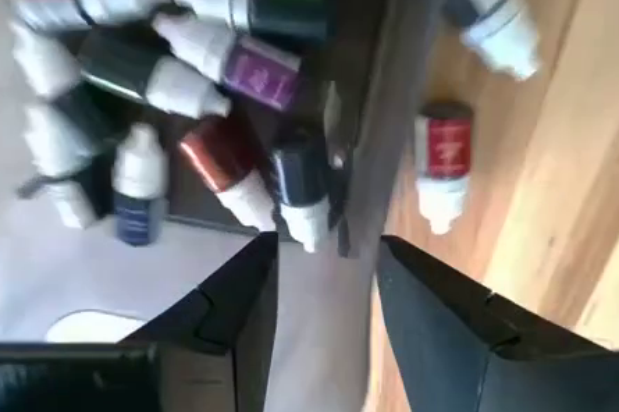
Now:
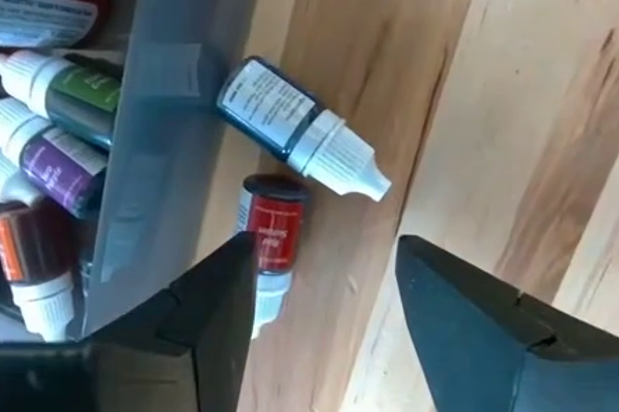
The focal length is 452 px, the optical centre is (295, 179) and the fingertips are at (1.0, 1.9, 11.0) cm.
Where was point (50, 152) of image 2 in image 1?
[252, 58]
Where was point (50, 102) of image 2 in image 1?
[255, 8]
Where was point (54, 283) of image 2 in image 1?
[245, 182]
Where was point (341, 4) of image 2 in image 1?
out of view
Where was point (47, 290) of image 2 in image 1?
[244, 187]
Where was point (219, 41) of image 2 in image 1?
out of view
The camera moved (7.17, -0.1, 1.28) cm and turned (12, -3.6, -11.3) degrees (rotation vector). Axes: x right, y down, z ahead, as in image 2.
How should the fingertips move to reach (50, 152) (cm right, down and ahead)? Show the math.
Match in image 1: (252, 58)
Lens distortion: small
Without the rotation = (252, 58) rotated by (-12, 3.6, 11.3) degrees = (296, 152)
Disparity in x = 296 − 50 = 246 px
Pixels from centre = 296 − 295 = 1 px
Depth = (focal length × move right − pixels from centre × move ahead) / disparity = (452 × 7.17 − 1 × 1.28) / 246 = (3240.84 − 1.28) / 246 = 3239.56 / 246 = 13.2 cm
Right of the camera = (x − centre x) × depth / focal length = (50 − 295) × 13.2 / 452 = -7.2 cm
Down from the camera = (y − centre y) × depth / focal length = (152 − 179) × 13.2 / 452 = -0.8 cm
From the fingertips = (right, down, depth) − fingertips = (-7.2, -0.8, 13.2) − (1.0, 1.9, 11.0) = (-8.2, -2.7, 2.2) cm
Between the fingers? no
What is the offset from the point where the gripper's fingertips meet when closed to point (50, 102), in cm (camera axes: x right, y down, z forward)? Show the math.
Match in image 1: (255, 8)
Lens distortion: small
Without the rotation = (255, 8) rotated by (-12, 3.6, 11.3) degrees = (308, 108)
Disparity in x = 308 − 50 = 258 px
Pixels from centre = 308 − 295 = 13 px
Depth = (focal length × move right − pixels from centre × move ahead) / disparity = (452 × 7.17 − 13 × 1.28) / 258 = (3240.84 − 16.64) / 258 = 3224.2 / 258 = 12.5 cm
Right of the camera = (x − centre x) × depth / focal length = (50 − 295) × 12.5 / 452 = -6.8 cm
Down from the camera = (y − centre y) × depth / focal length = (102 − 179) × 12.5 / 452 = -2.1 cm
From the fingertips = (right, down, depth) − fingertips = (-6.8, -2.1, 12.5) − (1.0, 1.9, 11.0) = (-7.8, -4.0, 1.5) cm
Between the fingers? no
